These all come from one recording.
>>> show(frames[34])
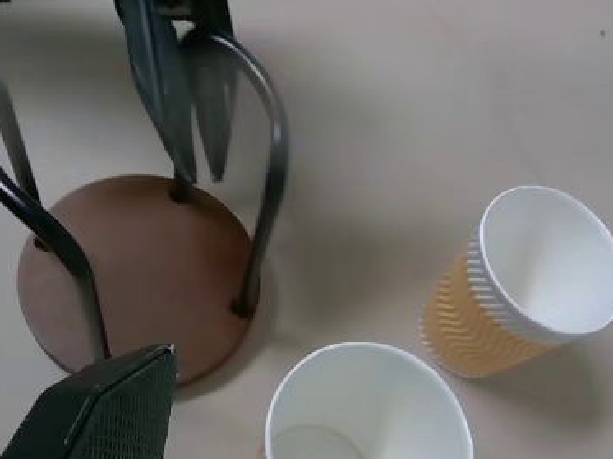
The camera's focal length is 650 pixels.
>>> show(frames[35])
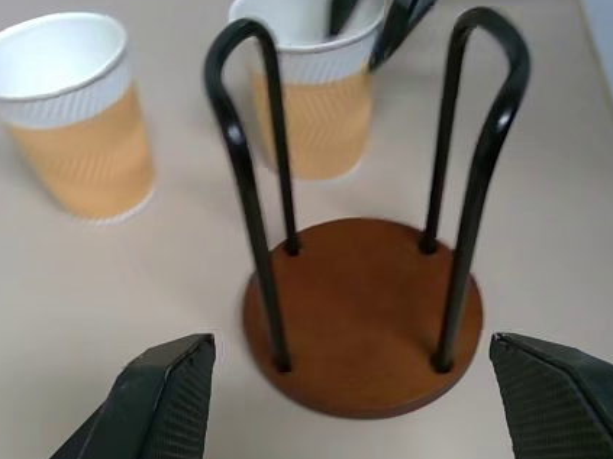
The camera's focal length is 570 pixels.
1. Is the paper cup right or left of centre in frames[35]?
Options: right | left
left
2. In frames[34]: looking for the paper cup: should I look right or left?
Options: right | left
right
